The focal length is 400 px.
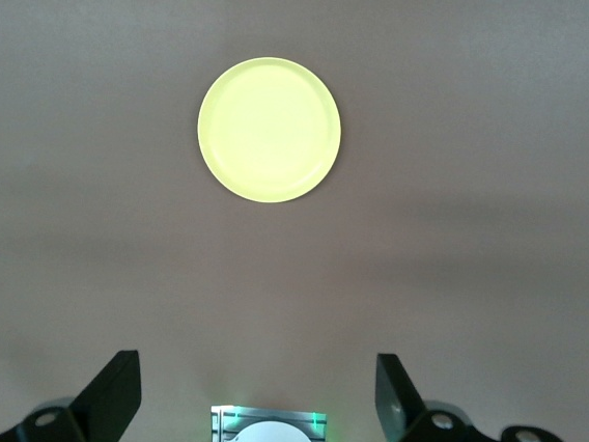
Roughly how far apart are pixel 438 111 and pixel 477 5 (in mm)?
129

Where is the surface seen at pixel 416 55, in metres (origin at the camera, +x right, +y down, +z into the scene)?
(0.152, -0.207, 0.500)

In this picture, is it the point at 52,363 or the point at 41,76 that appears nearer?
the point at 41,76

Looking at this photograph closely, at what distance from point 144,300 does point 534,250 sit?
0.583 m

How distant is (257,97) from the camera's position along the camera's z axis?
51.6 cm

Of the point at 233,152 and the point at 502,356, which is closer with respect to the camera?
the point at 233,152

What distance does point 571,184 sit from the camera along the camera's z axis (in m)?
0.545

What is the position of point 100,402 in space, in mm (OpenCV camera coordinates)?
(-57, 53, 117)

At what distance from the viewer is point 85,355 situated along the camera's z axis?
2.144 ft

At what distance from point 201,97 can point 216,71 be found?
0.126 ft

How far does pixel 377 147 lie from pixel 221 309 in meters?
0.335

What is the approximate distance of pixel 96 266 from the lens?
60.2cm

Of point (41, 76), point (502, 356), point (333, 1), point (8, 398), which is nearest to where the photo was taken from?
point (333, 1)

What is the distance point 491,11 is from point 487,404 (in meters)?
0.586

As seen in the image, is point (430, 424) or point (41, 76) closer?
point (430, 424)

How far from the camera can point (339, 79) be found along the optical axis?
0.511 m

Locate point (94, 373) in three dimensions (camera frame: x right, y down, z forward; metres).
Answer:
(-0.334, 0.254, 0.664)

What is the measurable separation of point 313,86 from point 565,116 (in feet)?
1.078

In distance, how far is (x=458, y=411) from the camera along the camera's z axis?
0.666 m

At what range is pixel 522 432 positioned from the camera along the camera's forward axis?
0.099 metres

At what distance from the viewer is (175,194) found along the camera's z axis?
1.851ft

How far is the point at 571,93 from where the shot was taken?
50.9 centimetres

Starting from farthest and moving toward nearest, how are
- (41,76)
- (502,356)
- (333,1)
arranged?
(502,356), (41,76), (333,1)
